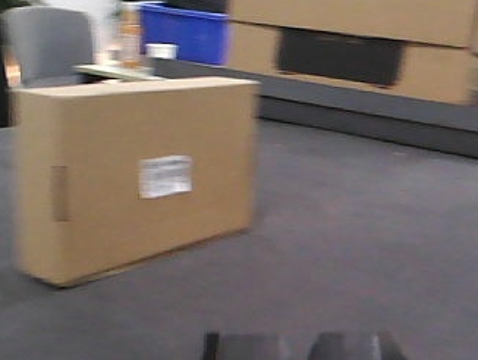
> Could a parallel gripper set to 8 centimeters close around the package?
No.
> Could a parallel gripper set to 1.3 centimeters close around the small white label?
No.
